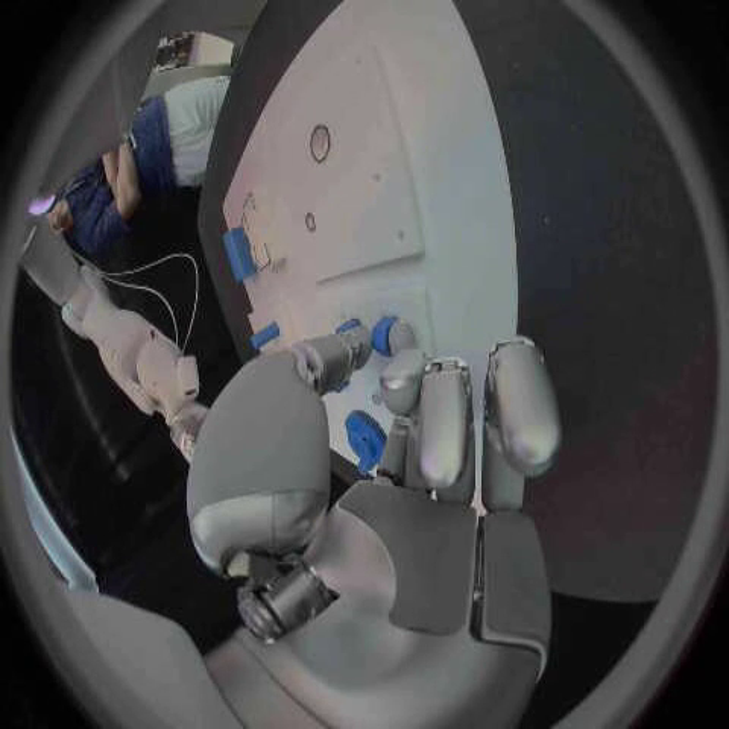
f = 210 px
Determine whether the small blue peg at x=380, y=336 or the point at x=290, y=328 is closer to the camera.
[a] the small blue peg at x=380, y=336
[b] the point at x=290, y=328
[a]
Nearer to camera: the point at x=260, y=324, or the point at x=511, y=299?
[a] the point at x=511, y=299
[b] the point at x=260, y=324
[a]
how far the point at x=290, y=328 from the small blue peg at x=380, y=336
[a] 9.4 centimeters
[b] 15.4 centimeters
[b]
